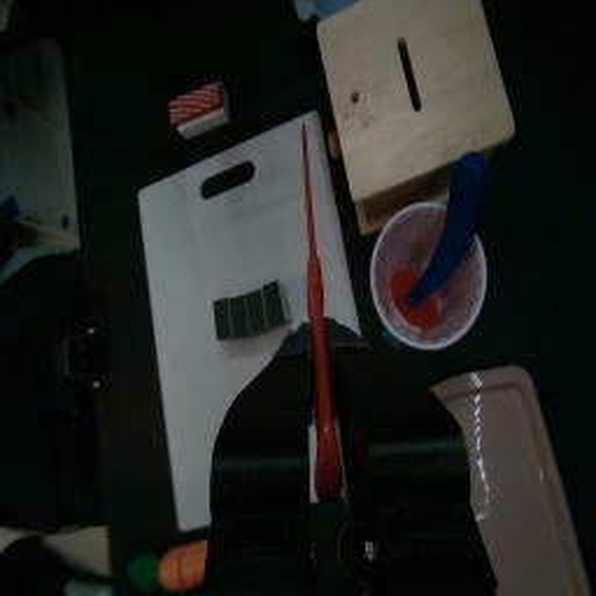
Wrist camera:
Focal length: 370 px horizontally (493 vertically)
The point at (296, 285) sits 17.5 inches from the camera.
